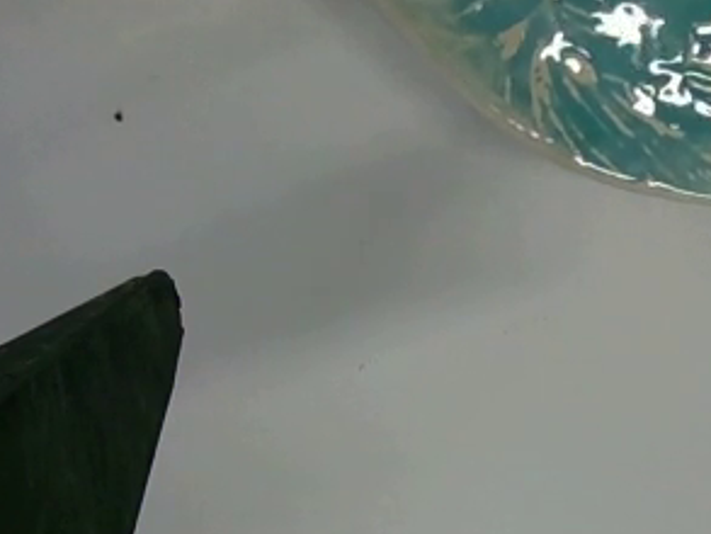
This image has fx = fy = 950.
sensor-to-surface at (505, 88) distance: 199 mm
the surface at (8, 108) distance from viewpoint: 236 mm
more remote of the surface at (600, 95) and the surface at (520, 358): the surface at (520, 358)
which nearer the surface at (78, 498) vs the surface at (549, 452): the surface at (78, 498)
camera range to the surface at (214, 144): 238 mm
